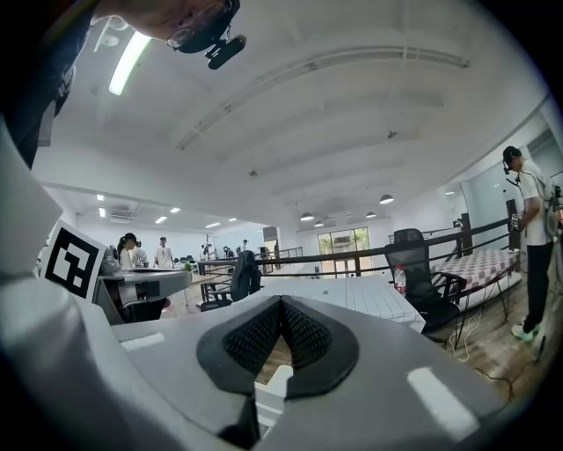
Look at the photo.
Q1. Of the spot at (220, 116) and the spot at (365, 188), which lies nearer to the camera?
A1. spot at (220, 116)

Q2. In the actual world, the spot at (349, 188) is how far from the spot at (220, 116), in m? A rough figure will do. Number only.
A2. 4.9

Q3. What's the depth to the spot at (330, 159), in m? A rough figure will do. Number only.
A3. 3.4

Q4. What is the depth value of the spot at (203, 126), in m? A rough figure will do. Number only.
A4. 1.8

